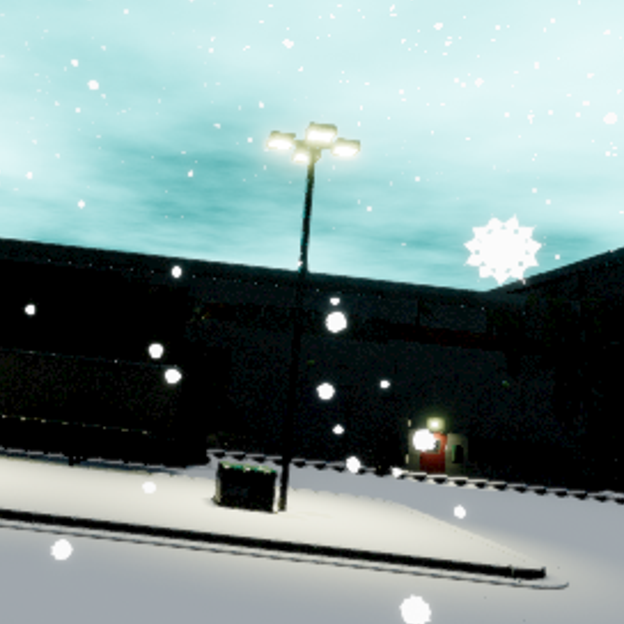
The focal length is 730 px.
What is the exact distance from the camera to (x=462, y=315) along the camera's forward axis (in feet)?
152

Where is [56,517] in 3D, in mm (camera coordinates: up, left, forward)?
(-4001, 4986, 13546)

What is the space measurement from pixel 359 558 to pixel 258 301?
29.8 meters

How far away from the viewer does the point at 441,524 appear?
2079 centimetres

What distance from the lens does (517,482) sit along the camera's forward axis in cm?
4590

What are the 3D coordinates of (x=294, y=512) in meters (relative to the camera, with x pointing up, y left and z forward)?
(-5.10, 0.62, 19.05)

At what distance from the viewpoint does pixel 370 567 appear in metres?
14.4

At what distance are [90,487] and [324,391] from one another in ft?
43.3

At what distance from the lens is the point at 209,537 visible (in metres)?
14.2

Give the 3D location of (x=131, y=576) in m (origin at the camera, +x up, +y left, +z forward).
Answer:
(-4.03, 2.78, 10.86)

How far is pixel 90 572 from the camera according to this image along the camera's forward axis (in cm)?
1071

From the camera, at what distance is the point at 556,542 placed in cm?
2277

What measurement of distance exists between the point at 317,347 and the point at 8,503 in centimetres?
3090

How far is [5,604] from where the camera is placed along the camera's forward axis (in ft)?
27.8

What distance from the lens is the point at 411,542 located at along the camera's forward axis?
16.8 meters

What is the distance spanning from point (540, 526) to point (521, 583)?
1215 centimetres
